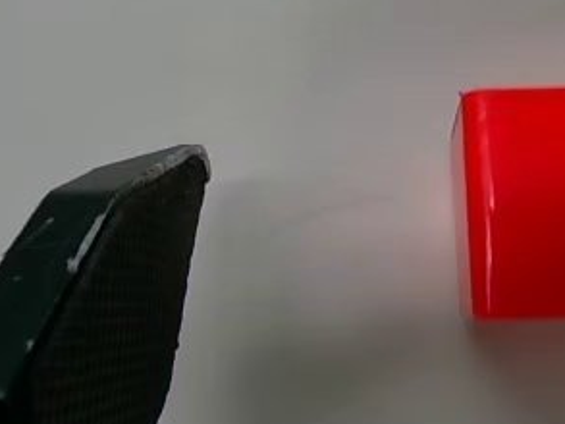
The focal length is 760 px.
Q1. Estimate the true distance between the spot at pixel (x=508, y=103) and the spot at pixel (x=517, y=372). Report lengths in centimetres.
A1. 4.2 cm.

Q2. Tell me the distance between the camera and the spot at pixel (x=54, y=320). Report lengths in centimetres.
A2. 6.5 cm.

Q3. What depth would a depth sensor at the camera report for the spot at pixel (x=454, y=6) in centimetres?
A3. 11.9 cm.

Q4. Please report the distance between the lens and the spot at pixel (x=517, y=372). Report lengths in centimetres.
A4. 10.9 cm.

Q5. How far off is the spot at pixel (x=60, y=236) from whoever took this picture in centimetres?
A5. 7.3 cm.

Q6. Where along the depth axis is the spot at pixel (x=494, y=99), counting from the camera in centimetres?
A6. 8.9 cm.

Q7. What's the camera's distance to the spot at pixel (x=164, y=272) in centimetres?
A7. 8.9 cm.

